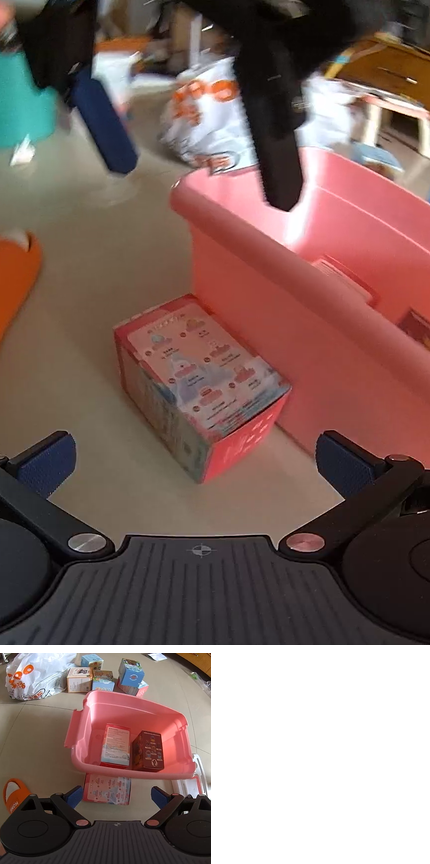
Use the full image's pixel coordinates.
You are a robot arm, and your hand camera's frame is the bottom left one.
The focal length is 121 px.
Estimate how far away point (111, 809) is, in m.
0.30
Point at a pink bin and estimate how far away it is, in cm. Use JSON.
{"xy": [152, 709], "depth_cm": 28.0}
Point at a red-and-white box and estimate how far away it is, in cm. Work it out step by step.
Position in the image: (115, 747)
Edges: (103, 744), (129, 748)
Apparent span = √((129 - 103)² + (748 - 744)²) = 26 px
Physical span ≈ 6.7 cm
Depth = focal length · physical span / apparent span = 121 · 6.7 / 26 = 31.2 cm
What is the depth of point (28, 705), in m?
0.33
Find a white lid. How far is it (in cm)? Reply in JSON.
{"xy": [193, 786], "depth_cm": 38.3}
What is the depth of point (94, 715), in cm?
29.6
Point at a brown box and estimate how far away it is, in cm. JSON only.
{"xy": [148, 750], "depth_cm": 29.1}
